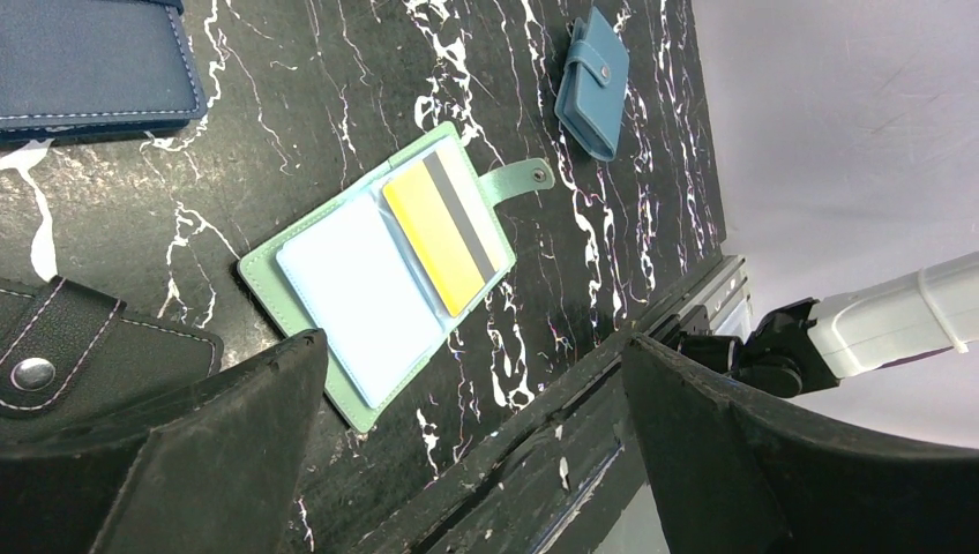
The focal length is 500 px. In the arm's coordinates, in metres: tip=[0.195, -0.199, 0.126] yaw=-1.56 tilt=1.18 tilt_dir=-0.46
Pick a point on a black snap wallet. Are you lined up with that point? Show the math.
Black snap wallet: at (71, 358)
Going straight down, the gripper lands at: (284, 335)
Error right in the picture ≈ -0.080 m
Error up in the picture ≈ -0.006 m
Picture right, in the arm's axes = (cos(yaw), sin(yaw)) = (cos(-1.56), sin(-1.56)) = (0.011, -1.000)
Picture up, in the arm's axes = (-sin(yaw), cos(yaw)) = (1.000, 0.011)
Move = error right × picture right + error up × picture up = -0.080 × (0.011, -1.000) + (-0.006) × (1.000, 0.011) = (-0.007, 0.080) m
Target = tip + move = (0.195, -0.199) + (-0.007, 0.080) = (0.188, -0.119) m
Length of the move = √((-0.007)² + 0.080²) = 0.080 m
Lined up (within 0.02 m)? 0.080 ≥ 0.02, so no
